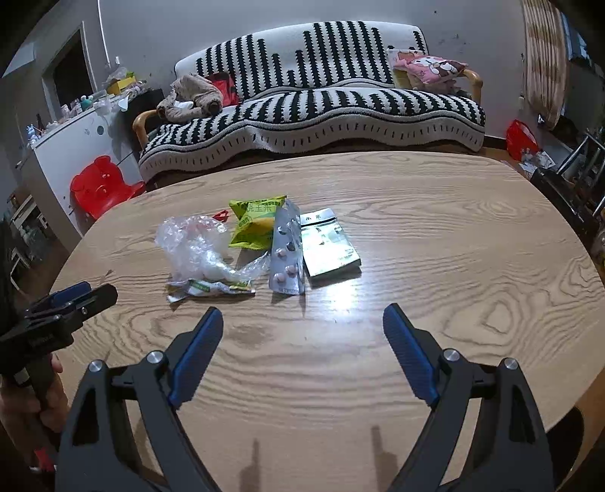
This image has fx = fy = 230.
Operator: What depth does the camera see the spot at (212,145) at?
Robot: 824 mm
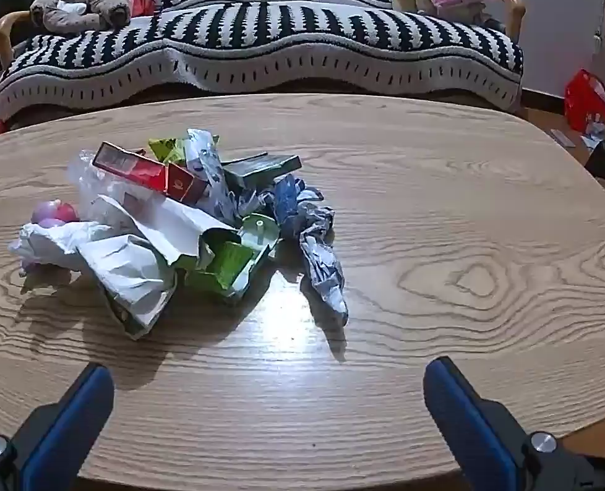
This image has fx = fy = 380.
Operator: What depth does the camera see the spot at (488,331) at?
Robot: 266 mm
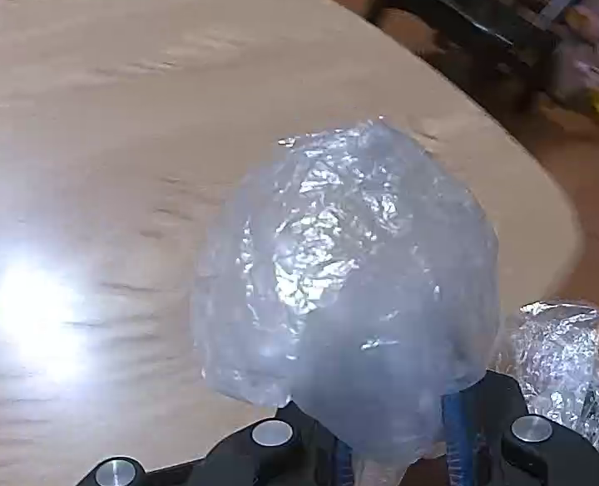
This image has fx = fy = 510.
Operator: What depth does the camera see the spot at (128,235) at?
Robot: 260 mm
